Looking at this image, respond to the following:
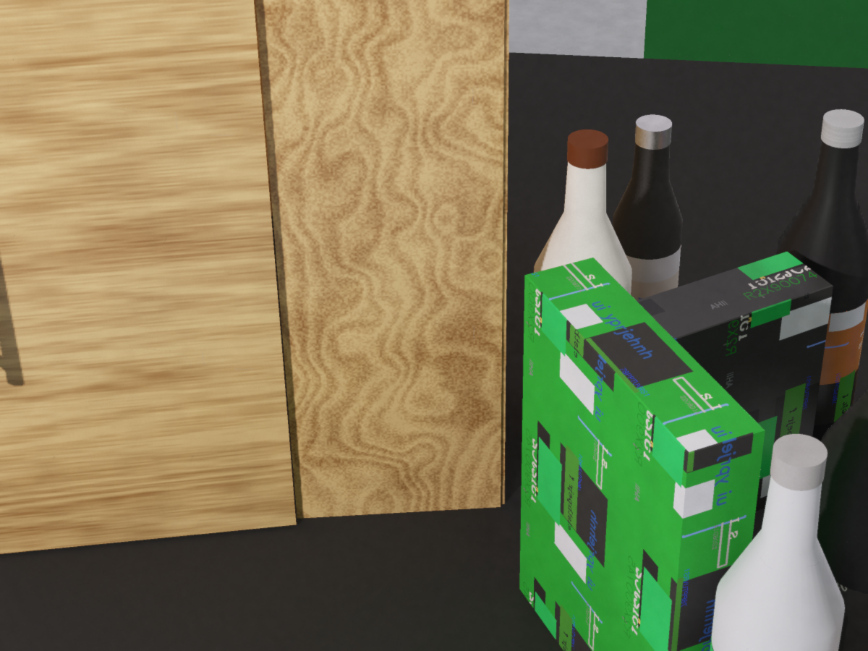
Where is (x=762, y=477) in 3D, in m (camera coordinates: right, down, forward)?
(0.260, 0.121, 1.361)

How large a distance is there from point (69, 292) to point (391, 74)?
28.0 cm

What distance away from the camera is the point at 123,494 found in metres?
1.331

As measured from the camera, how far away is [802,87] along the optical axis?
199.2cm

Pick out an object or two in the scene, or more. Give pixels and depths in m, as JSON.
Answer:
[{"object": "box", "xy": [626, 471], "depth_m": 1.075}]

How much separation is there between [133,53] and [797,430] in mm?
593

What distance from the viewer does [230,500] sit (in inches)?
53.08

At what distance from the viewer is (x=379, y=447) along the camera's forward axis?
1.346 m

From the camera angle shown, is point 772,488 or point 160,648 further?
point 160,648

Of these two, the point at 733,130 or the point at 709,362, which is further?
the point at 733,130

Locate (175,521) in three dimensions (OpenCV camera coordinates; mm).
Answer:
(-204, 155, 1353)

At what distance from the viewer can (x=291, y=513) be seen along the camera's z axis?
136.4cm

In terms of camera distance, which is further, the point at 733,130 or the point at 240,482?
the point at 733,130

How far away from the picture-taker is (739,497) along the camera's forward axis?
1029 millimetres

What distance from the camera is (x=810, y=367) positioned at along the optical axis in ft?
4.329

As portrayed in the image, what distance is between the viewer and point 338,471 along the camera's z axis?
4.454 feet

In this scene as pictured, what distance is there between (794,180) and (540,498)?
722 mm

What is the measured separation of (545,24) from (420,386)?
2.995 metres
